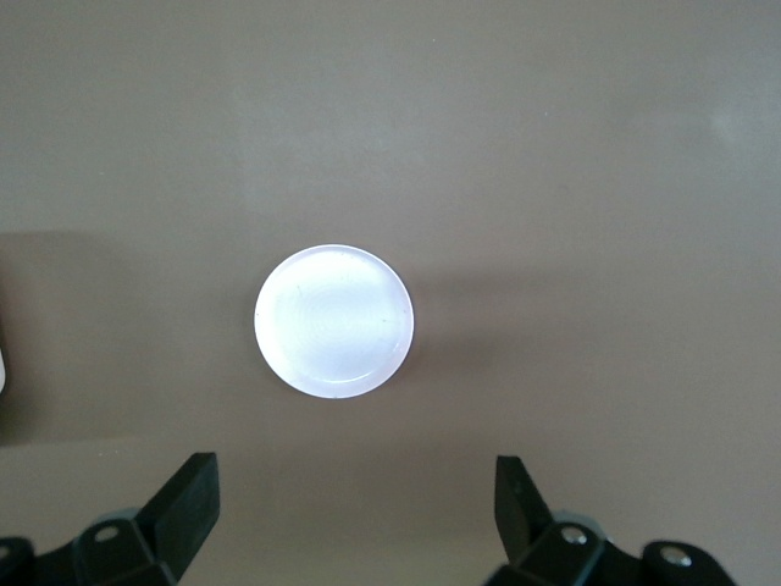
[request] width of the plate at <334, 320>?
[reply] About 18.5 centimetres.
